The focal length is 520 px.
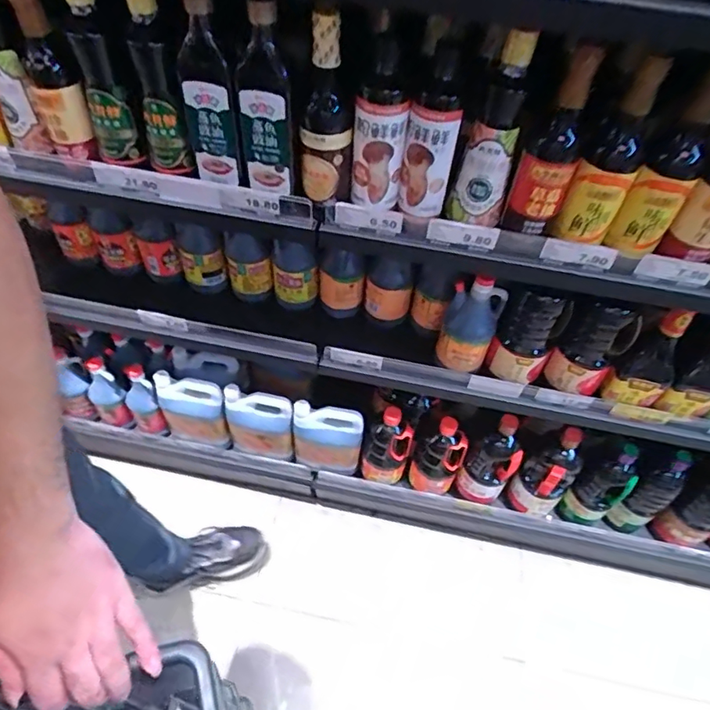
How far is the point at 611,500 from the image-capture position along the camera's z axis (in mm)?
1059

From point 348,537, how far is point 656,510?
668 mm

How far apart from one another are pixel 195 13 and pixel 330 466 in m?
0.874

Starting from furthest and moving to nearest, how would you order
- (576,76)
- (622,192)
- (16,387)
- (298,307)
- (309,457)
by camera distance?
(309,457)
(298,307)
(622,192)
(576,76)
(16,387)

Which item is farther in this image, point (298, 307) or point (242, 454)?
point (242, 454)

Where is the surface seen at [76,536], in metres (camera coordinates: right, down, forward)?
(-0.208, 0.136, 0.389)

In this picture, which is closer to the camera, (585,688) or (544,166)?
(544,166)

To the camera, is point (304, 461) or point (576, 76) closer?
point (576, 76)

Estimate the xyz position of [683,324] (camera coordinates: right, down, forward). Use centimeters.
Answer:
(47.4, -4.3, 75.0)

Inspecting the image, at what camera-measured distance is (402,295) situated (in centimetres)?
93.2

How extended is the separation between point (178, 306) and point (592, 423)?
31.82 inches

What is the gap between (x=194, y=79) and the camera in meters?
0.603

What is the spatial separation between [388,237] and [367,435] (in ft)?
1.639

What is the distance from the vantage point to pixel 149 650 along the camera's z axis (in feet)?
1.343

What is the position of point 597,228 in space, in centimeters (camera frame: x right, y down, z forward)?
(29.9, -15.5, 64.1)

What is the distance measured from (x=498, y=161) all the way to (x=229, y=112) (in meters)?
0.323

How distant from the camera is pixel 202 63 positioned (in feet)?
1.930

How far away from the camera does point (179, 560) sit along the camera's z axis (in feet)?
3.555

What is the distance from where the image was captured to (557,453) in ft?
3.289

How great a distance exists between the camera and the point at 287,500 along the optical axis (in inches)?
51.56

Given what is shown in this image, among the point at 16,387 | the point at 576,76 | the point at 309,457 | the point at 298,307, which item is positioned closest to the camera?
the point at 16,387

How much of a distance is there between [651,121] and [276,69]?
0.511m

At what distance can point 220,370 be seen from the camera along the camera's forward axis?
45.21 inches
